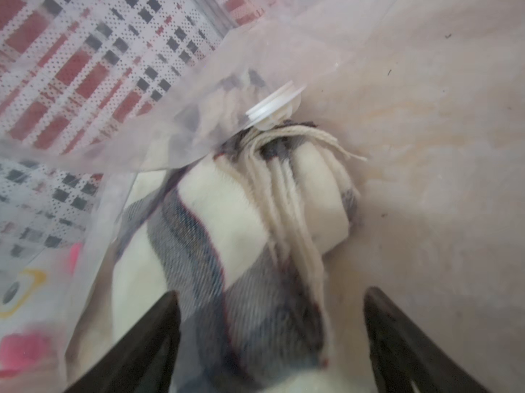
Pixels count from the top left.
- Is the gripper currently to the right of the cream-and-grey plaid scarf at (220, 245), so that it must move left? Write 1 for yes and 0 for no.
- 1
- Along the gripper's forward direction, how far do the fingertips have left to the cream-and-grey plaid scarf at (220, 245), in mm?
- 41 mm
